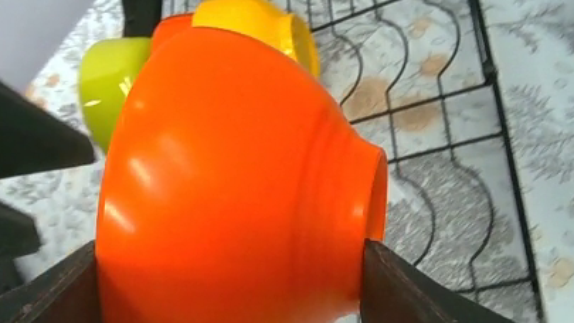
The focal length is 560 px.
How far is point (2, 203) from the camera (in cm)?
18.3
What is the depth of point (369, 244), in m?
0.139
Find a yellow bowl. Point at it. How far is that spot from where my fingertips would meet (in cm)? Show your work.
Where the fingertips would meet: pixel (236, 253), depth ≈ 14.9 cm
Yellow bowl: pixel (262, 21), depth ≈ 37.1 cm
Ahead = object depth - fingertip depth = 37.1 - 14.9 = 22.2 cm
Right of the fingertips ≈ 1.6 cm
Down from the fingertips ≈ -12.6 cm
Total distance = √(ahead² + right² + down²) = √(22.2² + 1.6² + (-12.6)²) = 25.6 cm
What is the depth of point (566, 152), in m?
0.338
